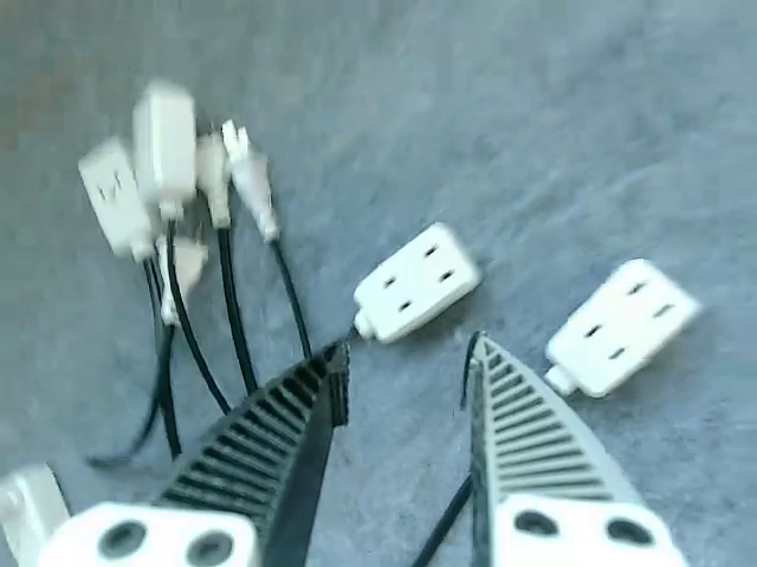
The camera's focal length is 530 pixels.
Query: Give me the width of the white outlet socket @ (x=416, y=281), please. Roughly is fine. Tell me briefly.
Result: The breadth of the white outlet socket @ (x=416, y=281) is about 32 millimetres.
Query: Longest visible extent of the white outlet socket @ (x=416, y=281)? Roughly is fine. Tell me briefly.
Result: The maximum extent of the white outlet socket @ (x=416, y=281) is roughly 60 millimetres.
